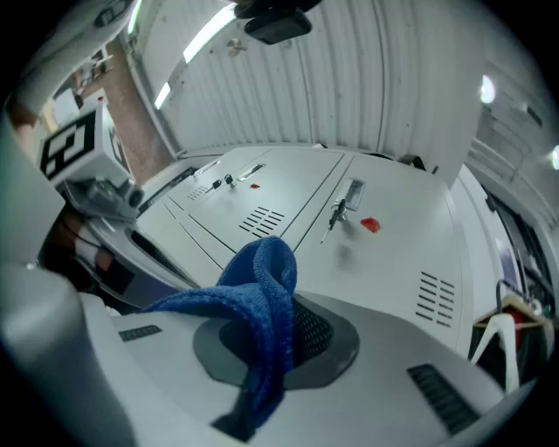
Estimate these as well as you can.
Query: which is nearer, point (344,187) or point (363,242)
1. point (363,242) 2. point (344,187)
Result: 1
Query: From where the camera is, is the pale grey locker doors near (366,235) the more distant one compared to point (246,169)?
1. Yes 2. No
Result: 2
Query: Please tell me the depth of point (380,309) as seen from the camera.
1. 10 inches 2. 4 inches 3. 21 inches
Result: 2
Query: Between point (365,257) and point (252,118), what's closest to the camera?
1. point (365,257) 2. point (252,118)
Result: 1
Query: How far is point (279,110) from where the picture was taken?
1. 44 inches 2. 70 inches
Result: 1
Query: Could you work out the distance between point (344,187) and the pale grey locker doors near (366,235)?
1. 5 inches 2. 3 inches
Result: 1
